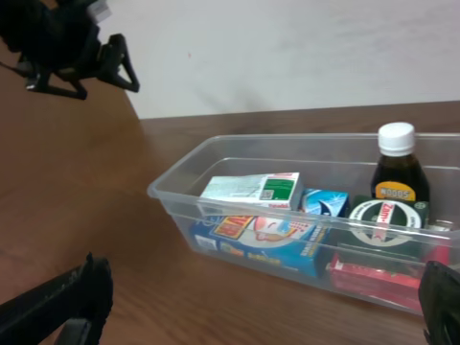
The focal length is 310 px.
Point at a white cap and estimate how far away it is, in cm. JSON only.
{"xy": [397, 132], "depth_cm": 26.8}
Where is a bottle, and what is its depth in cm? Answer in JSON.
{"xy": [399, 183], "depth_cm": 28.1}
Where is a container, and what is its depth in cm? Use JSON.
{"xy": [333, 158], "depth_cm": 34.7}
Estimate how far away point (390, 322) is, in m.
0.245
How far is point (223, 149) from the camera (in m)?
0.412
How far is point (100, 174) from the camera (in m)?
0.713
